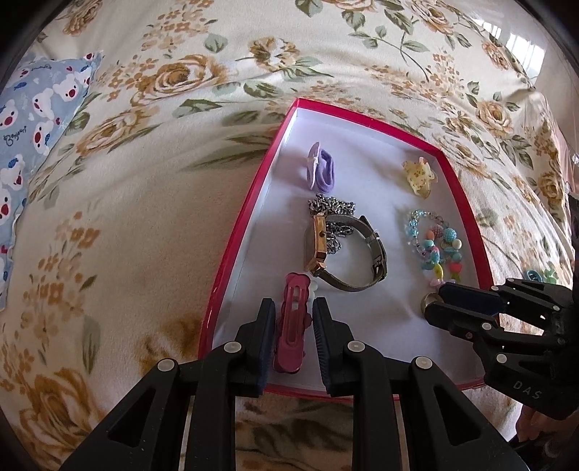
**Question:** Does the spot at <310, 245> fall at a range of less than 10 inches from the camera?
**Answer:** Yes.

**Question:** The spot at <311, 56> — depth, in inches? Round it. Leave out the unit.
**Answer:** 14

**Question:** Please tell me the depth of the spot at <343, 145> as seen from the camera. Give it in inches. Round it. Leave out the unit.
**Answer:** 10

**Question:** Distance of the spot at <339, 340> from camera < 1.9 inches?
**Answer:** No.

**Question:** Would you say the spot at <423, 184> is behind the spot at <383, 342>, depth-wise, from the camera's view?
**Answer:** Yes.

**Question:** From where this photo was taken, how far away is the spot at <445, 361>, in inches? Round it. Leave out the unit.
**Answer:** 5

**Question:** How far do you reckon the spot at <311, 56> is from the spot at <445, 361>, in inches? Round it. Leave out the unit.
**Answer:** 22

